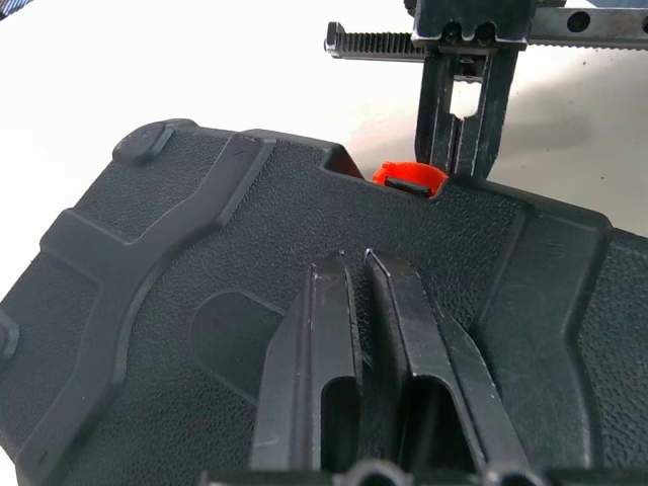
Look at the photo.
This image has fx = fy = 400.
- I need to know which is nearer the camera, pixel (x=155, y=468) or pixel (x=427, y=55).
- pixel (x=155, y=468)
- Looking at this photo, what's the depth of pixel (x=269, y=286)?
- 11.8 cm
- How far off is pixel (x=126, y=318) from whoever took this picture?
- 12.8 cm
- depth from camera for pixel (x=404, y=275)
- 8.6 cm
- How far away does pixel (x=506, y=258) sit from the point where this was shot?
- 10.1 cm
